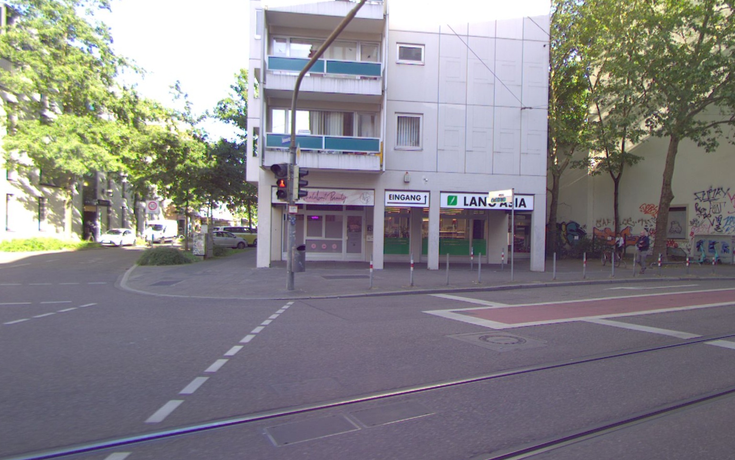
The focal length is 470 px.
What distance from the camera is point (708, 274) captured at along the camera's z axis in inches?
769

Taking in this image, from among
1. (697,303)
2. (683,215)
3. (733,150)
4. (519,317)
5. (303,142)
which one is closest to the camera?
(519,317)

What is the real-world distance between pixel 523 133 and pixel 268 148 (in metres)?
10.7

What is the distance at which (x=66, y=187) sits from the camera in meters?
35.3

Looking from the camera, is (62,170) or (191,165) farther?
(62,170)

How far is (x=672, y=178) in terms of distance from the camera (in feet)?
95.7

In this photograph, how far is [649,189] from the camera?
100.0ft

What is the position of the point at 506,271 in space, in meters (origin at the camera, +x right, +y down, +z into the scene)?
(5.57, 1.57, 18.60)

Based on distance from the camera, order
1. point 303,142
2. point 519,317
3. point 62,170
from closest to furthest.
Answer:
point 519,317
point 303,142
point 62,170

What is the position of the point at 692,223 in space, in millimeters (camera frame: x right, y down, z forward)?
(19865, -420, 28099)

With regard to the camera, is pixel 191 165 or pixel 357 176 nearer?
pixel 357 176

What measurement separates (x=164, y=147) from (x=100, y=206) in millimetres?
26860

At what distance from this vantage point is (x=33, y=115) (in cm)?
3762

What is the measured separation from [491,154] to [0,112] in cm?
3413

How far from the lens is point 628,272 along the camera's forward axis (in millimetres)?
18808

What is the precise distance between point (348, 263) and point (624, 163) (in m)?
22.7

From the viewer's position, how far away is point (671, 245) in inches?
1123

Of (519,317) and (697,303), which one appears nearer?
(519,317)

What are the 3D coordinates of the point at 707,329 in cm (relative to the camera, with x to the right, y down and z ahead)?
(549, 155, 739)

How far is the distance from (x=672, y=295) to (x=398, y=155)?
35.9 ft

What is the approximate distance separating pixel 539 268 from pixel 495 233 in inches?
182

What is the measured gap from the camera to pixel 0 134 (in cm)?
3391

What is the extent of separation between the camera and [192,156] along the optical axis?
27.9 metres
